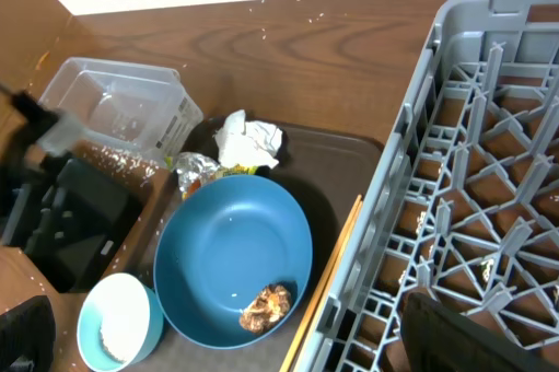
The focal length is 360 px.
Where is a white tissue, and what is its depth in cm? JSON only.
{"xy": [249, 140], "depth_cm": 48.4}
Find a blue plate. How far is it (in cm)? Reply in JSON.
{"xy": [235, 244], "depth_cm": 45.9}
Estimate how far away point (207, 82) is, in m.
0.612
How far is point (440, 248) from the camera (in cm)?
34.0
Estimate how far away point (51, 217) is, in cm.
31.2
